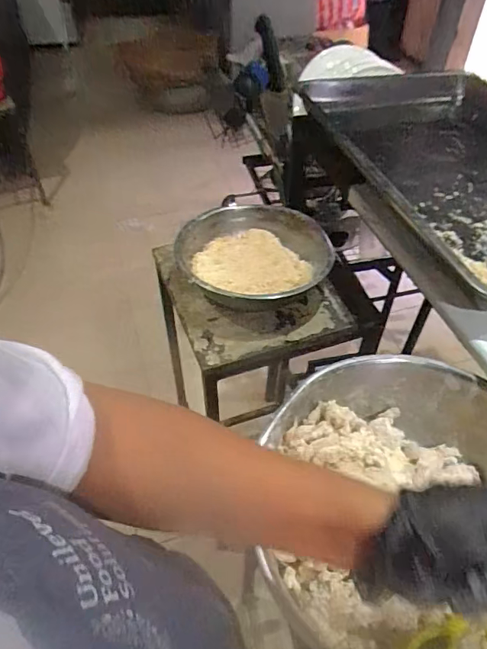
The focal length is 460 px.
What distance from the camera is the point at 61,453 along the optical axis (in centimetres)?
26.8

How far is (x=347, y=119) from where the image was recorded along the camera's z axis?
3.050 feet

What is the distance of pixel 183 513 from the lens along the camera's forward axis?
291 mm

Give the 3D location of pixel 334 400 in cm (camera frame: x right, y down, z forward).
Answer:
(9.9, 8.3, 49.5)

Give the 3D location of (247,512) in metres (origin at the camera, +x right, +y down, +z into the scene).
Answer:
(0.003, 0.118, 0.282)

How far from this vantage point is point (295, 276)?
29.77 inches

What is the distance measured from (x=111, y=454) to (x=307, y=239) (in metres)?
0.586

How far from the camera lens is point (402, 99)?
3.098 feet

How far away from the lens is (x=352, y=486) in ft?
0.901

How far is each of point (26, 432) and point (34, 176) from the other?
7.565 ft

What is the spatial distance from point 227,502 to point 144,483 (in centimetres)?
5.5

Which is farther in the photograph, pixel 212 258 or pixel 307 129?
pixel 307 129

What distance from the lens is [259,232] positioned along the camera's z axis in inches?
32.81

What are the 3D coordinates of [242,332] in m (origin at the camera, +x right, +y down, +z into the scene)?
(-0.001, 0.013, 0.692)

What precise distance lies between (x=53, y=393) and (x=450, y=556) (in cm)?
24.7

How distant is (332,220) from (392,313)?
2.188ft

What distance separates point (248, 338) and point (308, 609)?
1.281ft

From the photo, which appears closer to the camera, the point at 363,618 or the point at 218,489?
the point at 218,489

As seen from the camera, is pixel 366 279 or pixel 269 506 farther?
pixel 366 279

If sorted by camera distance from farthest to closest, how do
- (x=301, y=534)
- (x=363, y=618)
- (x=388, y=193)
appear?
1. (x=388, y=193)
2. (x=363, y=618)
3. (x=301, y=534)

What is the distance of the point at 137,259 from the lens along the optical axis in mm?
2033

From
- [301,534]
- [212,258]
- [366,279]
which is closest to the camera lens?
[301,534]

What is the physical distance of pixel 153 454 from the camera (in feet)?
0.984
